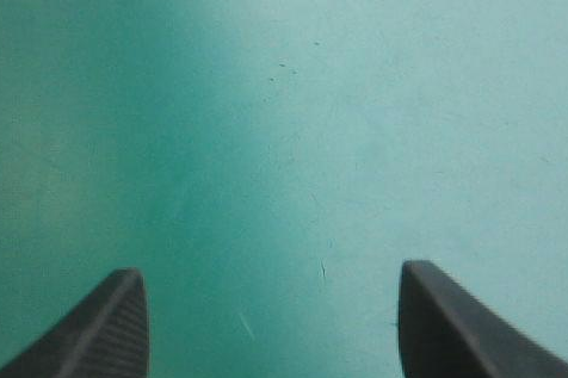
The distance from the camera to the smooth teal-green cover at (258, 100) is 0.40 m.
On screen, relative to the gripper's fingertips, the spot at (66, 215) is higher.
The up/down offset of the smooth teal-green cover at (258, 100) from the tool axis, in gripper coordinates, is 0.04 m down.
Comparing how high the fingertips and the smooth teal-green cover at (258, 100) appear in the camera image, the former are lower.
